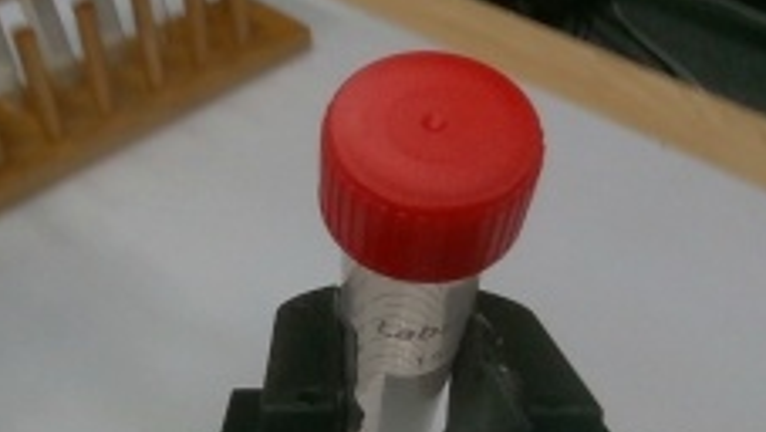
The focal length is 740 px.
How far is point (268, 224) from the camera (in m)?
0.34
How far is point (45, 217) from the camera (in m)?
0.34
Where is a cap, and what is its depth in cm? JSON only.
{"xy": [433, 150], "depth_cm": 5.5}
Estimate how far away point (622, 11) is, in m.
1.70
